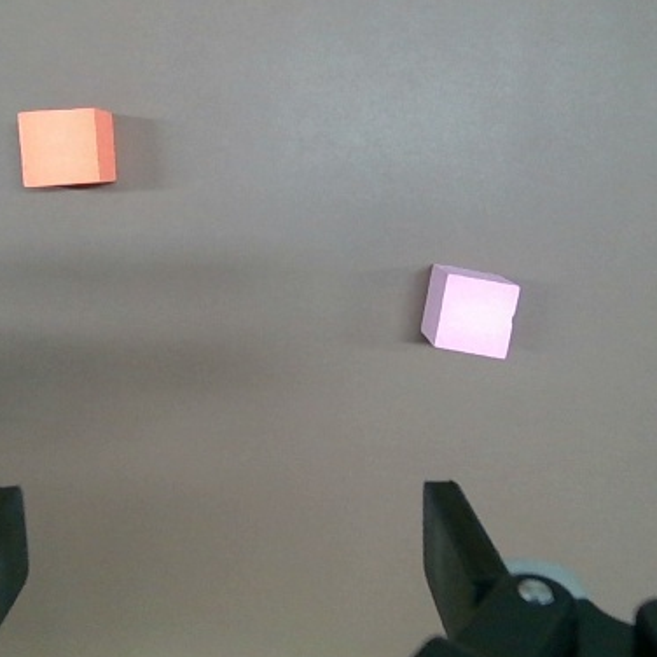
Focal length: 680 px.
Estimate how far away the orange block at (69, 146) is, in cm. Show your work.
Real size ≈ 7.1 cm
Edge pixels: (21, 150), (112, 144)
Size in the image = √((112 − 21)² + (150 − 144)²) = 91 px
Distance = focal length × real size / size in the image = 680 × 7.1 / 91 = 53.1 cm
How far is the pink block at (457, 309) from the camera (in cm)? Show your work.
Real size ≈ 6.8 cm
Edge pixels: (427, 303), (511, 320)
Size in the image = √((511 − 427)² + (320 − 303)²) = 86 px
Distance = focal length × real size / size in the image = 680 × 6.8 / 86 = 53.8 cm
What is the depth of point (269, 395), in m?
0.615
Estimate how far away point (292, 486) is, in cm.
62.4
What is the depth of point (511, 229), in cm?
59.4
